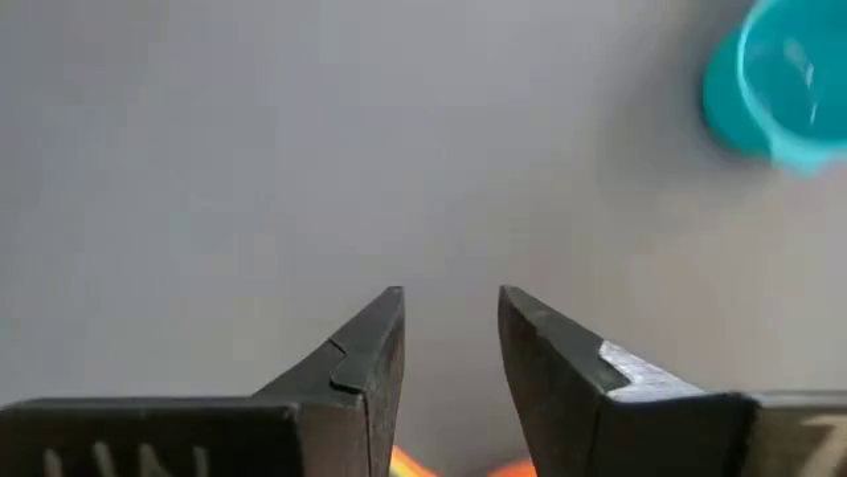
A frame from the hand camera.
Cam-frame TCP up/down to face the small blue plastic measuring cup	up
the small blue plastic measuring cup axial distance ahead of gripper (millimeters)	99
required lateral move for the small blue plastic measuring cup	right
